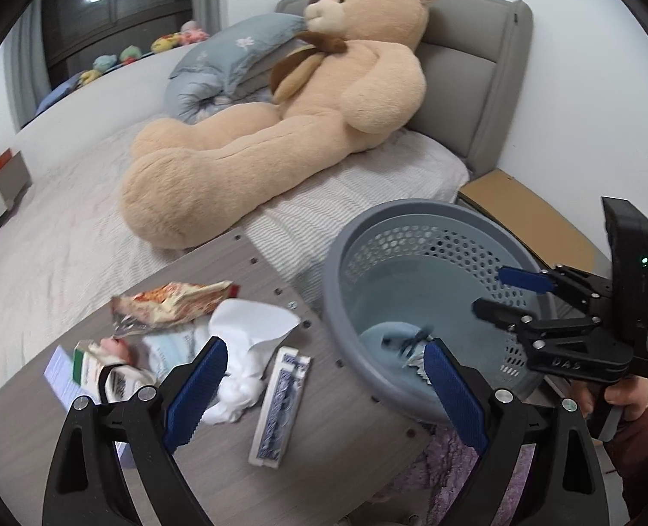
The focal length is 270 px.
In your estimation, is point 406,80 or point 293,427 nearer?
point 293,427

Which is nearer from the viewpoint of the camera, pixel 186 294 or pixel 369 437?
pixel 369 437

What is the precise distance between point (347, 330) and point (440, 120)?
837mm

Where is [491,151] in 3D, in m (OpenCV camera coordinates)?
(0.581, -0.394, 0.726)

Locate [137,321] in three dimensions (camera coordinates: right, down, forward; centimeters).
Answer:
(-15.5, 4.8, 17.5)

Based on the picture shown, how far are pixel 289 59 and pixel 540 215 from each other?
909 mm

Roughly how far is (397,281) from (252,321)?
26.7cm

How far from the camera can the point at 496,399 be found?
6.3 cm

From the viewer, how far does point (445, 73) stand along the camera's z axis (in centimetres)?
61.7

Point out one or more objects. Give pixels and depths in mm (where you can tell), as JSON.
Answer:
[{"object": "small carton", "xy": [98, 371]}, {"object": "purple fuzzy cloth", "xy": [455, 462]}, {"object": "bed", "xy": [68, 247]}, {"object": "large teddy bear", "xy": [283, 131], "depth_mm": 501}, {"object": "wooden table", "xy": [326, 444], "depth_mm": 166}, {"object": "grey perforated bin", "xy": [348, 298]}]

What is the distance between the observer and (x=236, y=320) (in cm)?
20.7

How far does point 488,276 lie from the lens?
0.32 meters

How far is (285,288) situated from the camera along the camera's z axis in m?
0.26

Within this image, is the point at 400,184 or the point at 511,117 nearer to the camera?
the point at 400,184

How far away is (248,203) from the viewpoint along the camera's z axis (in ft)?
1.50

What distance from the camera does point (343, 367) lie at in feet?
0.69

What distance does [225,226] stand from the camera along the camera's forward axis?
1.405 feet

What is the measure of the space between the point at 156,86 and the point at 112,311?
5.243ft
